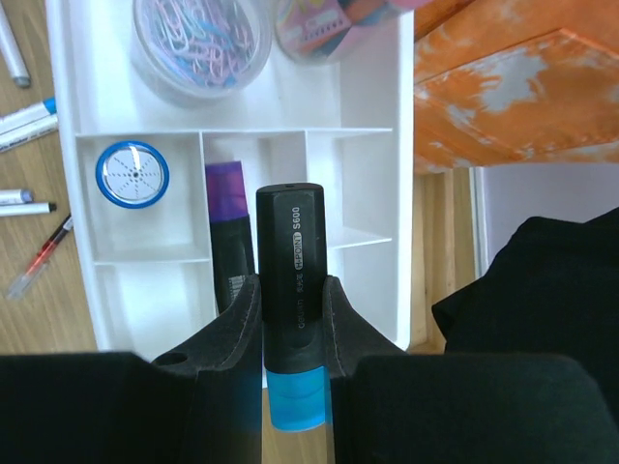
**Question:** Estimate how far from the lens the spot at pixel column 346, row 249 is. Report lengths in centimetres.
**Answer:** Around 26.7 centimetres.

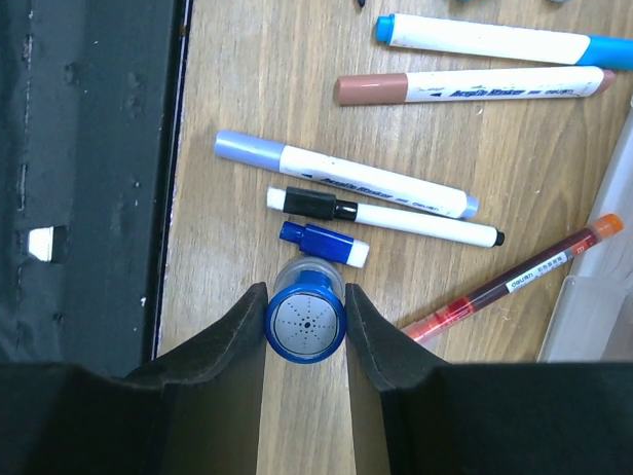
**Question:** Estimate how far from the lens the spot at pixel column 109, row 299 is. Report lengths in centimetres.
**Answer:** Around 20.0 centimetres.

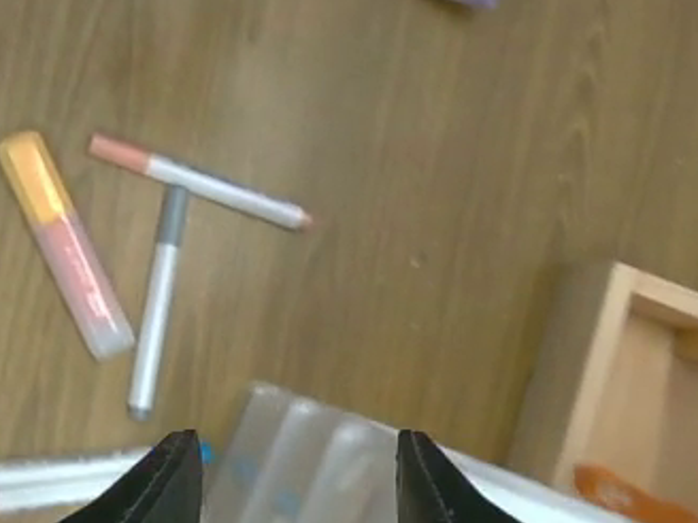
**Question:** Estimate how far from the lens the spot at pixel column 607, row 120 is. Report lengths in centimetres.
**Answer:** Around 54.5 centimetres.

